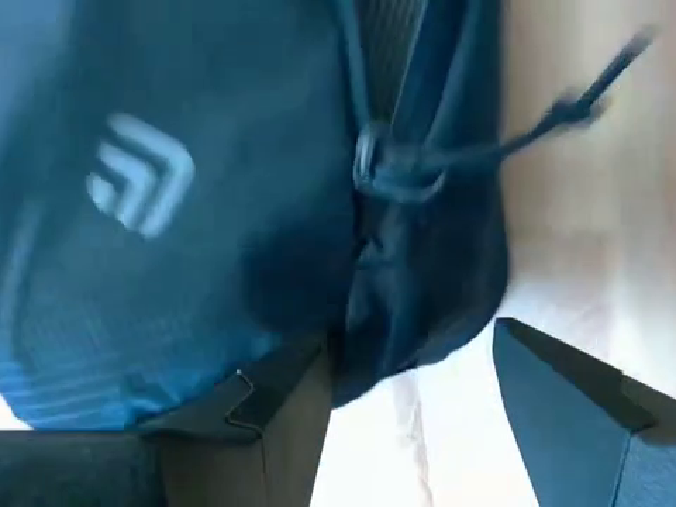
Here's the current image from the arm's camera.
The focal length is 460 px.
What depth does the camera see point (359, 33) at?
A: 3.5 cm B: 2.0 cm C: 10.5 cm D: 6.1 cm
-> C
Judge whether point (293, 411) lies more than 10 cm away from the camera.
A: Yes B: No
-> B
Let me know the depth of point (309, 357).
A: 15.6 cm B: 30.3 cm C: 8.0 cm D: 4.1 cm
-> C
Estimate the distance between the camera and point (342, 311).
A: 5.9 cm B: 11.7 cm C: 23.2 cm D: 3.0 cm
-> B
How far from point (342, 311) is point (266, 303)? (Unit: cm)
-> 1.9 cm
Is point (355, 114) more distant from the camera than 20 cm?
A: Yes B: No
-> B
How far does the camera sit from point (266, 303)?
A: 7.3 cm B: 11.6 cm
-> B
Between point (355, 114) and point (309, 357), how far is it?
A: 16.3 cm B: 9.8 cm C: 5.9 cm
-> C
